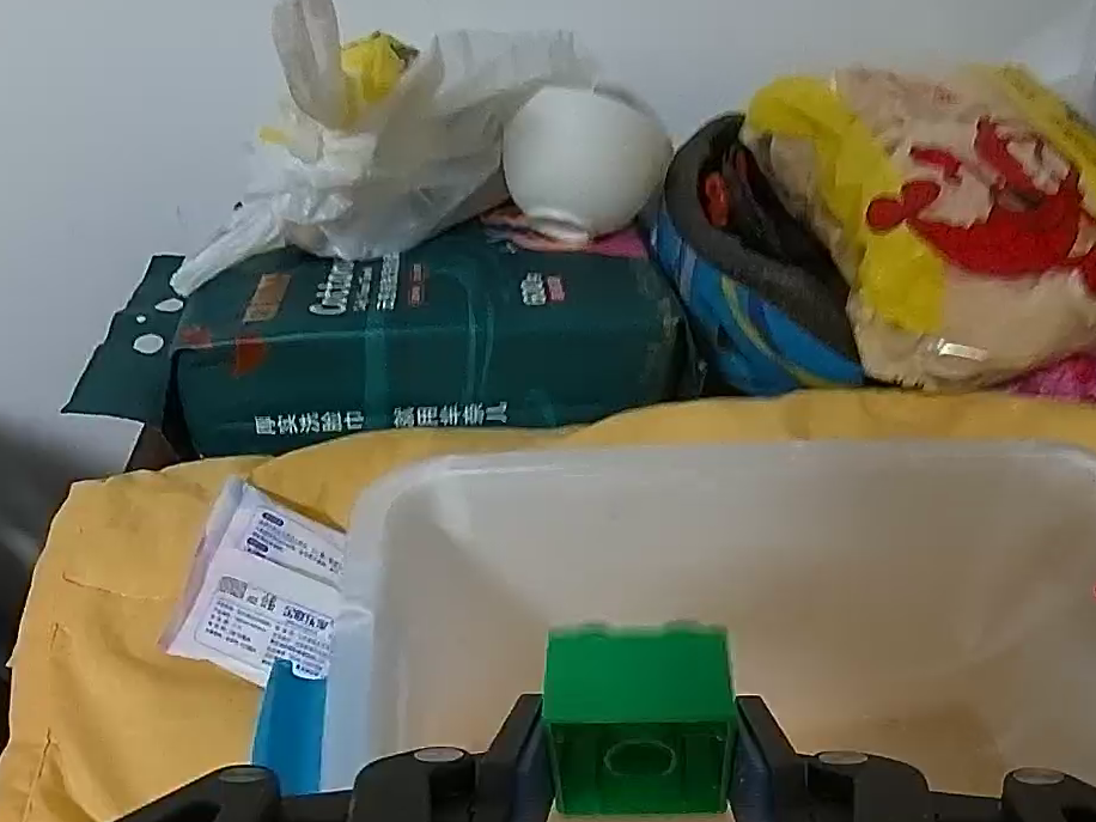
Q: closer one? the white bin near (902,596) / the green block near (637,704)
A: The green block
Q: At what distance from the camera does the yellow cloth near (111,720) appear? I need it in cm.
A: 31 centimeters
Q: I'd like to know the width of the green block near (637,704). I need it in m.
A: 0.03 meters
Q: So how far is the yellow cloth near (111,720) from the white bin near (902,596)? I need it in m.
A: 0.32 meters
